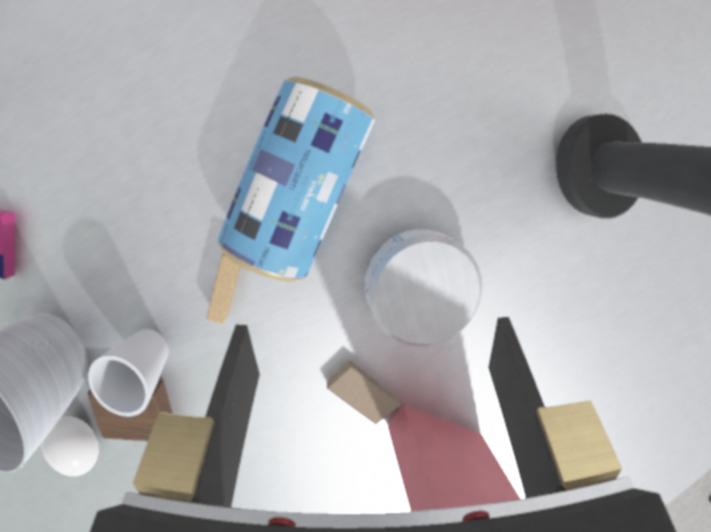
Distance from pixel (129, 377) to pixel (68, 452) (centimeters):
10.4 cm
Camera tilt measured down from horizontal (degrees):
75°
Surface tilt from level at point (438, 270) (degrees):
0°
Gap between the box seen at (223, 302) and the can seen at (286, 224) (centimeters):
0.8 cm
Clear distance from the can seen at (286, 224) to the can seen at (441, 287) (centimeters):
4.2 cm
